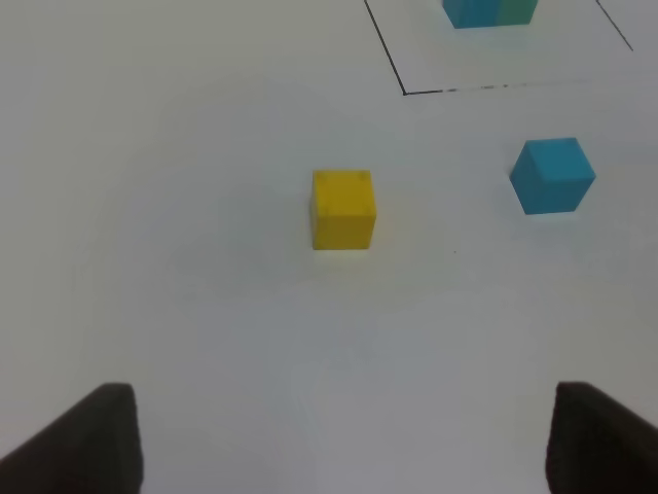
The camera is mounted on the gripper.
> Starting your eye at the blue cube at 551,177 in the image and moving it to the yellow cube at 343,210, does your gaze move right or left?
Left
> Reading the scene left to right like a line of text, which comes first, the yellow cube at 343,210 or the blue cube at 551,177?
The yellow cube
